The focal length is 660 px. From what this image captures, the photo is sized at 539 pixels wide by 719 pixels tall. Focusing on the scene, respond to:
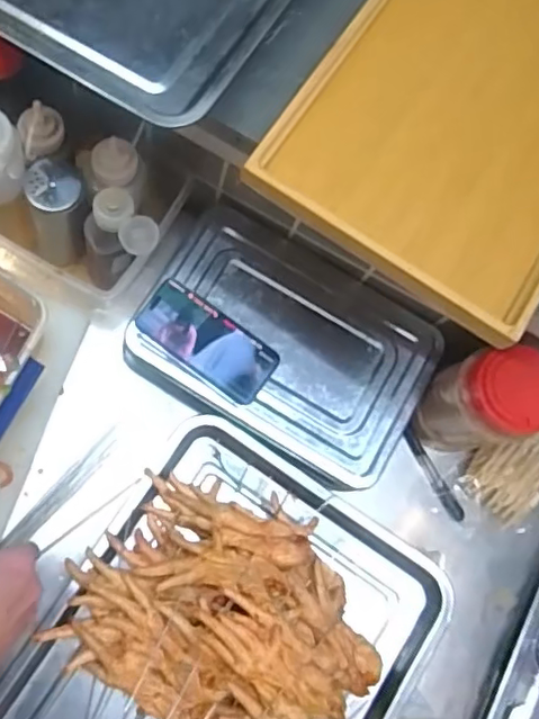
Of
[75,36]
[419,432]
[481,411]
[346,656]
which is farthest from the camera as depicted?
[419,432]

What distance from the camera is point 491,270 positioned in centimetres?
57.9

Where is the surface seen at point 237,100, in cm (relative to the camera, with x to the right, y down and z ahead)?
(-3.3, -23.5, 59.6)

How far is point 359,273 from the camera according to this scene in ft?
2.64

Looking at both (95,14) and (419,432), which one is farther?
(419,432)

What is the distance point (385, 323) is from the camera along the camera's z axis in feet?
2.61

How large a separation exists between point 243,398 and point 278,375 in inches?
1.94

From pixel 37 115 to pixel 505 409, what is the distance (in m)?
0.55

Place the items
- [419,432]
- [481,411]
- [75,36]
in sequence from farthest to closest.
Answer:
[419,432] → [481,411] → [75,36]

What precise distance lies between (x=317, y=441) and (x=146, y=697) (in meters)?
0.31

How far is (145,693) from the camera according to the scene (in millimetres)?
595

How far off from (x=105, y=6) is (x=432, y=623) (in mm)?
677

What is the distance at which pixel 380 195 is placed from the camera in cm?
57.8

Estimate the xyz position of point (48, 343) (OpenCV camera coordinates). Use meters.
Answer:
(-0.254, -0.019, 0.718)

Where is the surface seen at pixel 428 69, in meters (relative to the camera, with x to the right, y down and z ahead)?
(0.135, -0.261, 0.621)

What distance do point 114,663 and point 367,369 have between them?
1.322 ft

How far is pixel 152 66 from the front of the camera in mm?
577

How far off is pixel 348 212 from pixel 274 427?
0.871ft

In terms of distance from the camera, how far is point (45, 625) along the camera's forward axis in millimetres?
614

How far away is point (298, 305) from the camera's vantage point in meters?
0.78

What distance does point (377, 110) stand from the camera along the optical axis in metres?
0.60

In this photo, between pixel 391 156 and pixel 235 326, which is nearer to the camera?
pixel 391 156

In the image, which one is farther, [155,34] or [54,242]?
[54,242]
